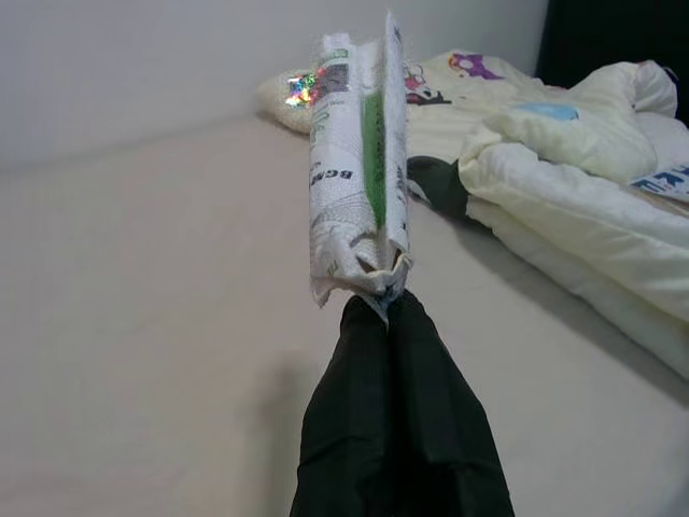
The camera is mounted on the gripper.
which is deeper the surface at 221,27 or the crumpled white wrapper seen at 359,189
surface at 221,27
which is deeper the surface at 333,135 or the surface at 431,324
surface at 333,135
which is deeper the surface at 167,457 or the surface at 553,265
surface at 553,265
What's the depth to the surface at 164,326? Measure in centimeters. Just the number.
39.7
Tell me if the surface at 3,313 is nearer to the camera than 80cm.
Yep
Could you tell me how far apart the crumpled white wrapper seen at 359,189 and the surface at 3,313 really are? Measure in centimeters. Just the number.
44.2
